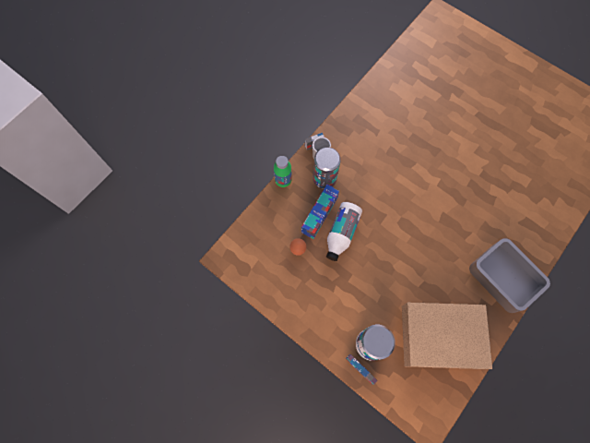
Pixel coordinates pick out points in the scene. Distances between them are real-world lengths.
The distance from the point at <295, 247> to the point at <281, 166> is 8in.
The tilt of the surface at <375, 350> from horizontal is 1°.
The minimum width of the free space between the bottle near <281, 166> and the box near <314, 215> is 4in.
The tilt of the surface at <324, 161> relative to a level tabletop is 1°.
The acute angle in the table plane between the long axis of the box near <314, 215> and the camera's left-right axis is 60°.
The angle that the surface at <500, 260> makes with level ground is 0°.
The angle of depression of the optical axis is 71°.
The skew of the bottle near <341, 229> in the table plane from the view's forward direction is 23°.
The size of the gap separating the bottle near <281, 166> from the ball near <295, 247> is 6in.
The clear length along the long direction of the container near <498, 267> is 5in.
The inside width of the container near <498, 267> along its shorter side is 4in.
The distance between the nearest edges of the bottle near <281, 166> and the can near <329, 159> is 2in.
